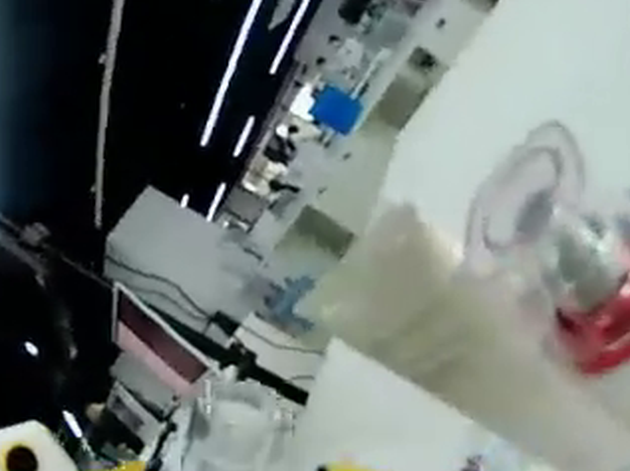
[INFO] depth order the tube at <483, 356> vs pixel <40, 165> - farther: pixel <40, 165>
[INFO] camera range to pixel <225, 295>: 461 cm
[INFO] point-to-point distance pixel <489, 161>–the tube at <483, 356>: 47 cm
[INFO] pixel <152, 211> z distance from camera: 489 cm
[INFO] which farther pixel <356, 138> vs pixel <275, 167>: pixel <275, 167>
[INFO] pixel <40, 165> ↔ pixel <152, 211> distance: 204 cm
